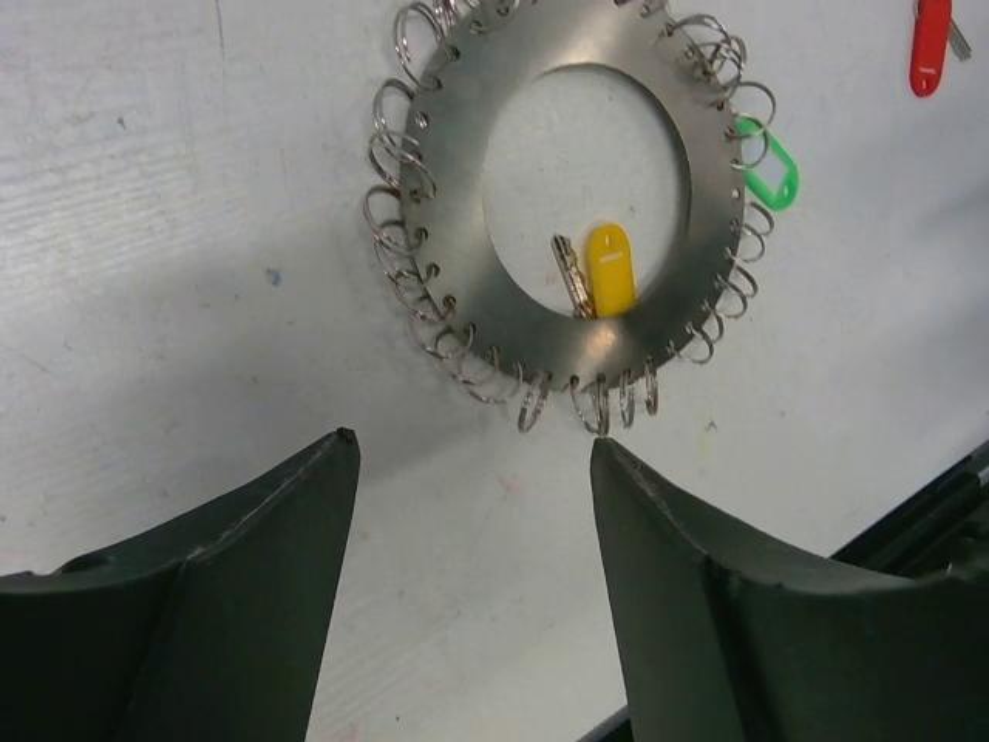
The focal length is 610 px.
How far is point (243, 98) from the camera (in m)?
0.16
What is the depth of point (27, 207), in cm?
14.6
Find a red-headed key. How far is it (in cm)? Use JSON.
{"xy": [932, 31], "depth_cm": 28.6}
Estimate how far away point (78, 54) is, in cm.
14.6
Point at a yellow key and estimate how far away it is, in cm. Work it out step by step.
Pixel: (609, 248)
Endpoints: (605, 225), (616, 314)
Apparent size = √((616 − 605)² + (314 − 225)²) = 90 px
Real size ≈ 3.2 cm
Distance = focal length × real size / apparent size = 610 × 3.2 / 90 = 21.7 cm
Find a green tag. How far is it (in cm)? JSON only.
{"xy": [778, 200], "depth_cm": 25.9}
